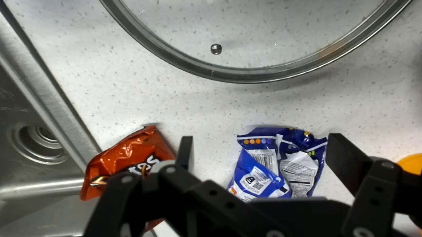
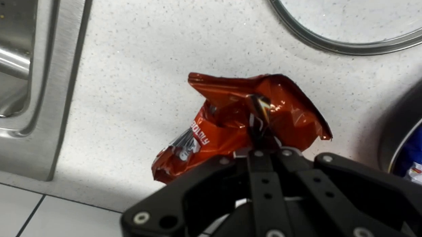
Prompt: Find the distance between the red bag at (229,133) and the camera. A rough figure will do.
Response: Roughly 16 cm from the viewpoint.

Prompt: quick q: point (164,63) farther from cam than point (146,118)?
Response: No

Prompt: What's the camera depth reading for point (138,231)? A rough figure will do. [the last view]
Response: I'd estimate 8 cm.

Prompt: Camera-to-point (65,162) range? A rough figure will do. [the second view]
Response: Close to 38 cm.

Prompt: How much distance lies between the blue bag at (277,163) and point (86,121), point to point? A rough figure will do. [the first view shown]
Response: Around 23 cm, point to point.

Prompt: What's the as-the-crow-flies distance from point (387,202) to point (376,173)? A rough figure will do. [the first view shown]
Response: roughly 2 cm

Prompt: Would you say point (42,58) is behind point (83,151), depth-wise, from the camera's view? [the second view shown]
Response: No

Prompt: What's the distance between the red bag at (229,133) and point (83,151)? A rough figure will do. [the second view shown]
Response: Somewhere around 30 cm.

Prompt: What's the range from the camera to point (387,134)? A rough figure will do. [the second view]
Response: Around 33 cm.

